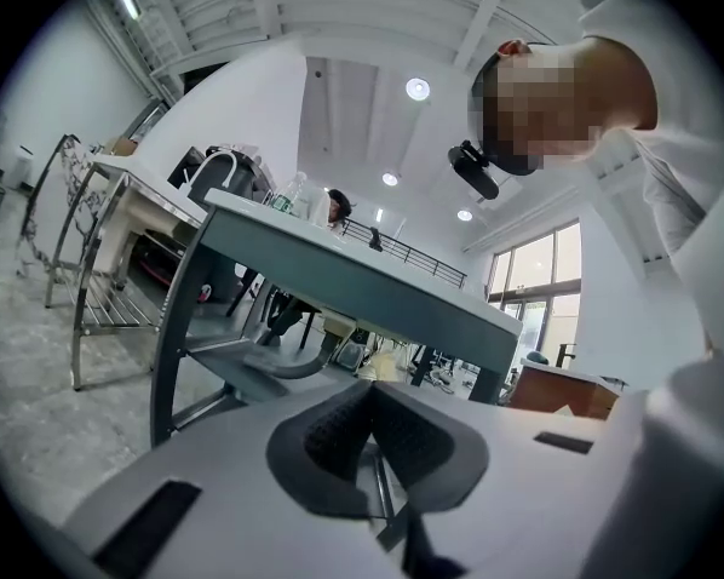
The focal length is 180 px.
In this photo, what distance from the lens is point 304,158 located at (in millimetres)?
5795

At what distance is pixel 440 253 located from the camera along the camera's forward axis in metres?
6.409

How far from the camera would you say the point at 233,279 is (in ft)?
4.289

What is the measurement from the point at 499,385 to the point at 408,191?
678.3cm

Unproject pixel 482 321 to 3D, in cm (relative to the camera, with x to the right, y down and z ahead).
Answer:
(21.4, 5.6, 28.4)

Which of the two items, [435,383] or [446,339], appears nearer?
[446,339]

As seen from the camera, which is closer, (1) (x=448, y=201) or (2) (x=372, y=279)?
(2) (x=372, y=279)

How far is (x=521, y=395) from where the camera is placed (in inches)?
22.92

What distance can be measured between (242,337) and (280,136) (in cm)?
338.7

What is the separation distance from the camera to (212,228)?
289 millimetres

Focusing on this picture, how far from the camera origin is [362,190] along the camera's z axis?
19.871 ft

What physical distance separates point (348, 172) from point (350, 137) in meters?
1.209

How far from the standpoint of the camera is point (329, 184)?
6.074 metres

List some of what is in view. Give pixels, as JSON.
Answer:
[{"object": "wire rack", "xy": [81, 304]}]

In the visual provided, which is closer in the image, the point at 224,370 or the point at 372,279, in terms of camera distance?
the point at 372,279

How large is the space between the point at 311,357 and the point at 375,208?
20.224 feet

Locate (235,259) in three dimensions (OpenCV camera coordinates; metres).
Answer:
(-0.220, -0.053, 0.284)

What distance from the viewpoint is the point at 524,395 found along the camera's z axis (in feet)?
1.866
